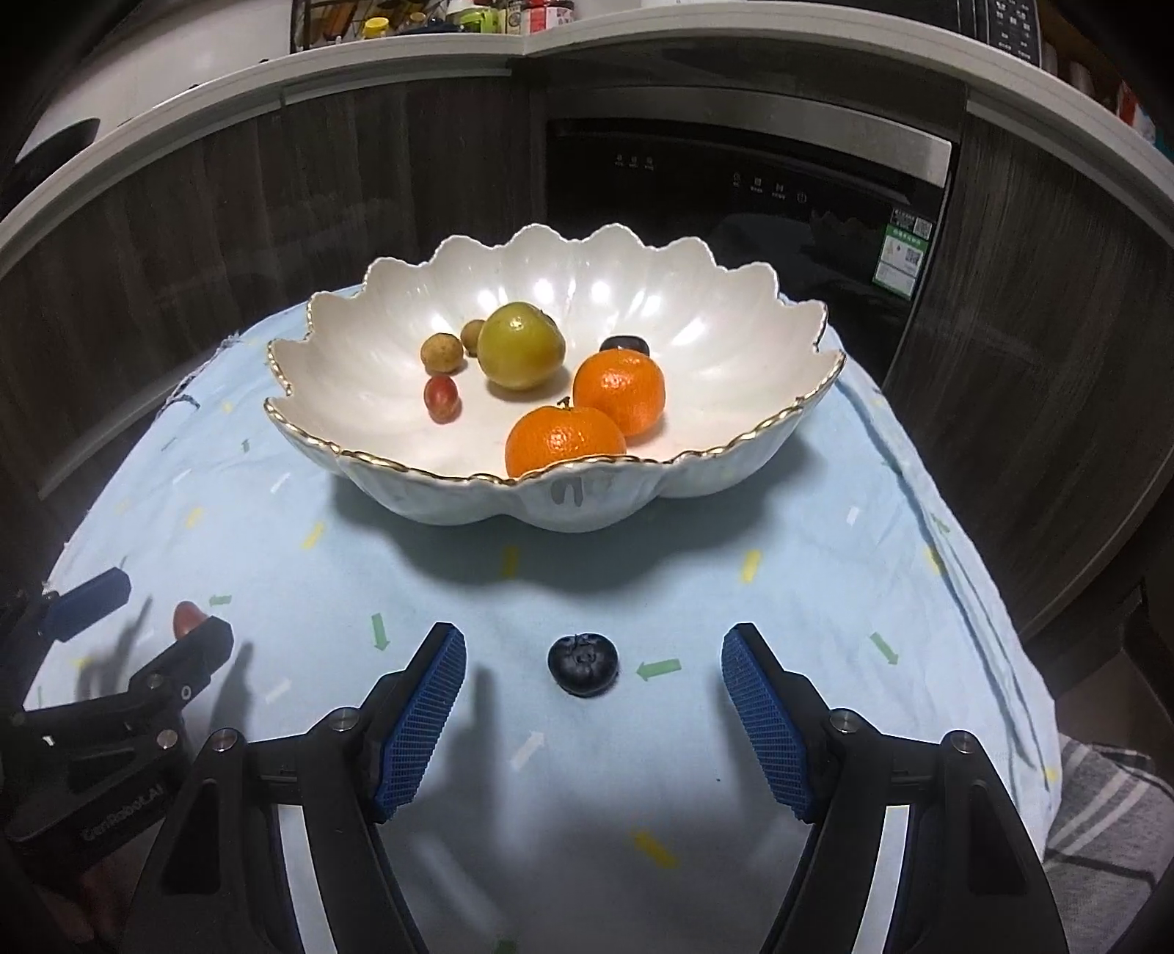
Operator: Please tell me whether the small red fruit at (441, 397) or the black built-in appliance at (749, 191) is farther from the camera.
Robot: the black built-in appliance
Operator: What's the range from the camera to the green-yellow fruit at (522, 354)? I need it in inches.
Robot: 8.5 in
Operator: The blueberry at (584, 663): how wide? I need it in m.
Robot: 0.022 m
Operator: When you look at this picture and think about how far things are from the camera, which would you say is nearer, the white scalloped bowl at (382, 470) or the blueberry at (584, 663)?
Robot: the white scalloped bowl
